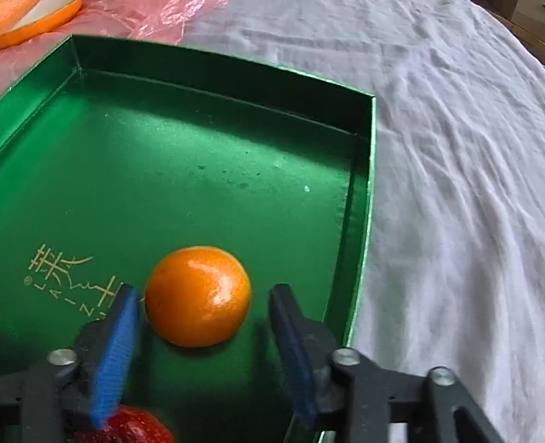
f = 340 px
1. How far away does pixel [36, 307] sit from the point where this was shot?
From where the picture was taken, pixel [36, 307] is about 12.2 centimeters away.
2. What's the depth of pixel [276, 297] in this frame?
Measured from the camera, pixel [276, 297] is 11.2 centimeters away.
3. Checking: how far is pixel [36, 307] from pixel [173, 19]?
Measured in 3D, the distance from pixel [36, 307] to pixel [173, 19] is 23.2 centimeters.
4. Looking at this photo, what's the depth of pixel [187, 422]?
The camera is separated from pixel [187, 422] by 11.2 centimeters.
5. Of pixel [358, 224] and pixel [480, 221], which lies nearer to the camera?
In this photo, of pixel [358, 224] and pixel [480, 221], the one closer to the camera is pixel [358, 224].
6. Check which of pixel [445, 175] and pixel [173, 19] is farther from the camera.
Of the pair pixel [445, 175] and pixel [173, 19], the one farther out is pixel [173, 19].
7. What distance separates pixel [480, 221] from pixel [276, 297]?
distance from pixel [480, 221] to pixel [276, 297] is roughly 14.5 centimeters
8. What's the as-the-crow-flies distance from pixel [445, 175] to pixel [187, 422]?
The straight-line distance between pixel [445, 175] and pixel [187, 422] is 19.8 centimeters.
